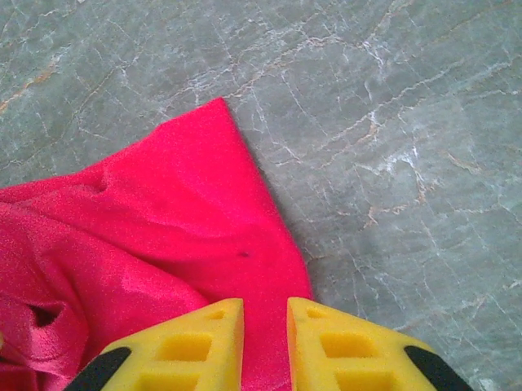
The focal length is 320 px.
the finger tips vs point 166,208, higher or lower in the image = lower
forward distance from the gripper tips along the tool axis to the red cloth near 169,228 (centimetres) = 9
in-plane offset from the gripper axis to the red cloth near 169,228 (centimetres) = left 6, down 3
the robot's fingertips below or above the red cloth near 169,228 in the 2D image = below
